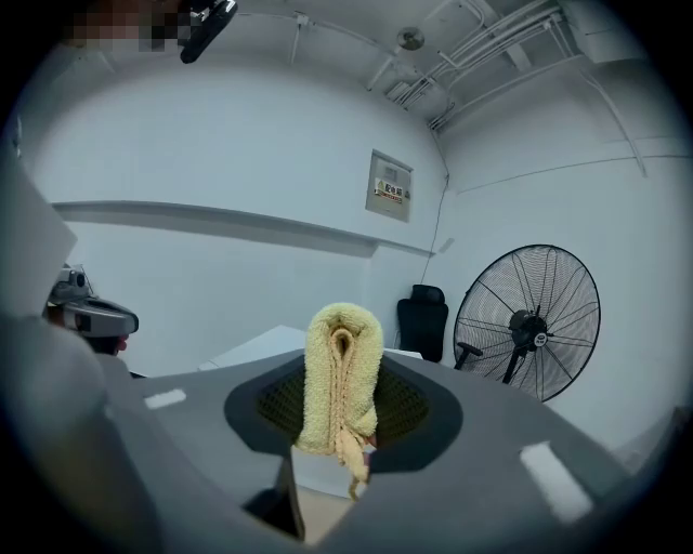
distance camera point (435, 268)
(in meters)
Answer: Point (435, 268) sits about 1.519m away.
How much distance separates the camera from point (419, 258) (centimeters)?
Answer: It's about 147.8cm away.
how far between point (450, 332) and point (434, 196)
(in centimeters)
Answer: Best guess: 134.4cm.
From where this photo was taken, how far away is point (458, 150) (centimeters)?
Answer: Looks like 129.6cm.
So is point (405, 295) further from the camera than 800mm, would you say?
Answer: yes
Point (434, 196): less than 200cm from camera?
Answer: yes
